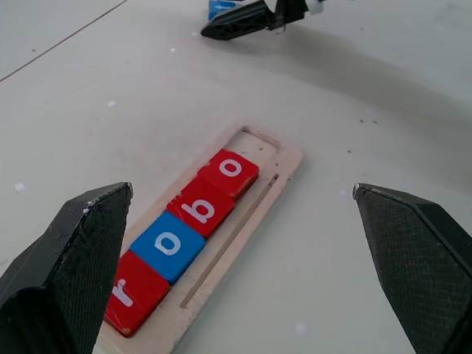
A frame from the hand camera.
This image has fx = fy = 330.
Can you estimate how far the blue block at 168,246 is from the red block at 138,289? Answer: 0.028 meters.
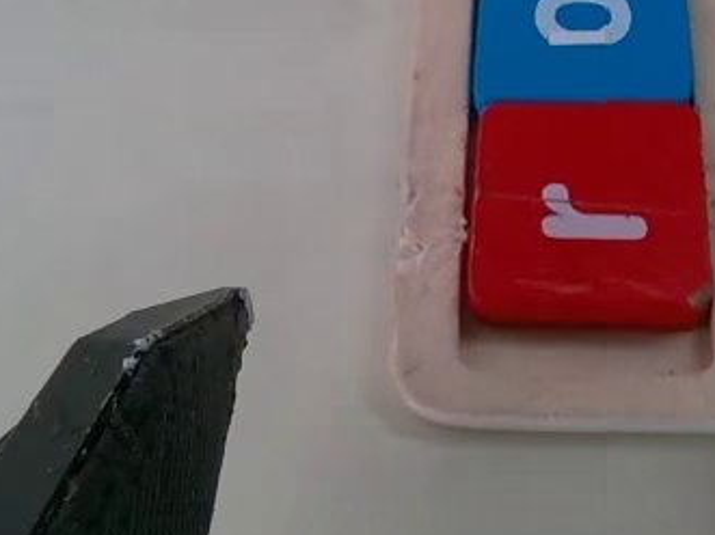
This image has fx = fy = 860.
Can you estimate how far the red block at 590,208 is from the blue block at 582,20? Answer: 0.033 meters.
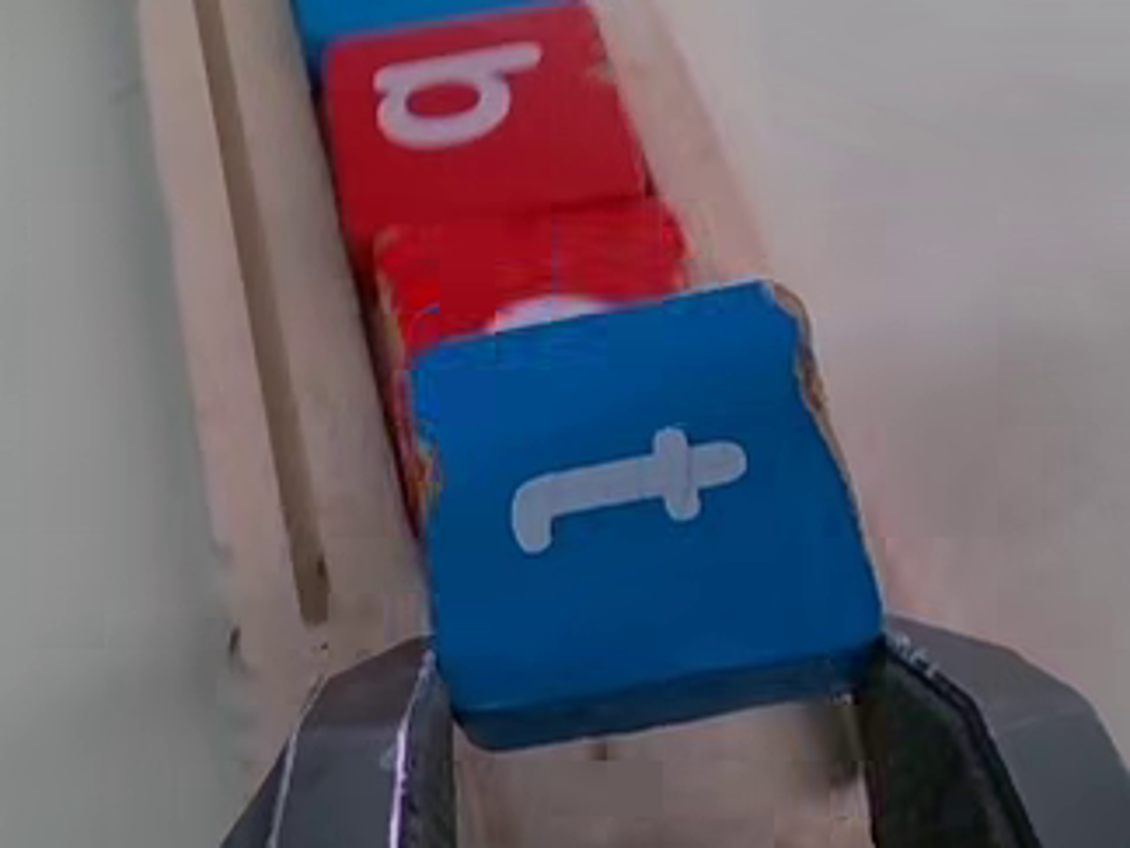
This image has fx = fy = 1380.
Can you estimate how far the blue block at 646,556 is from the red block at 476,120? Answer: 0.069 meters.
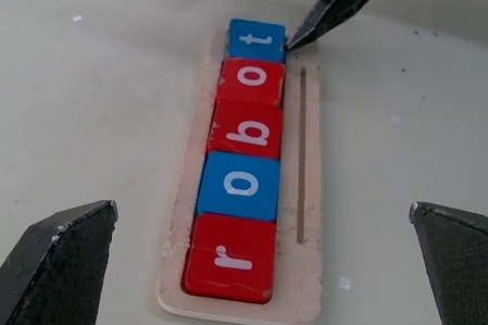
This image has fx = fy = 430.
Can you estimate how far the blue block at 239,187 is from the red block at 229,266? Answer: 0.036 meters.
